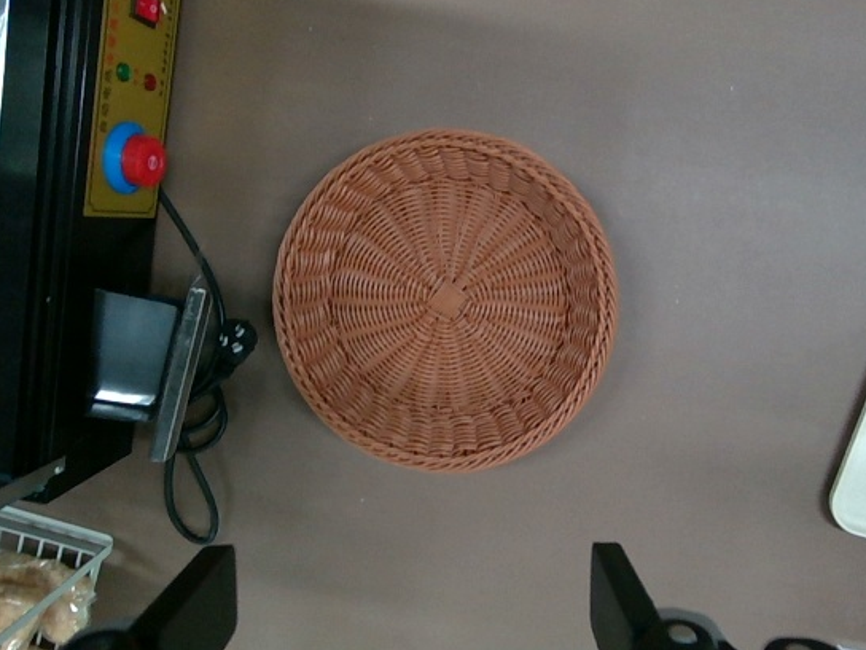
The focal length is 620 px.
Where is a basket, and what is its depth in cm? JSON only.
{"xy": [443, 298], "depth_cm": 55.6}
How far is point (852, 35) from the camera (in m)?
0.539
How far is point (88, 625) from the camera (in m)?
0.580
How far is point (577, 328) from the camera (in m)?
0.545
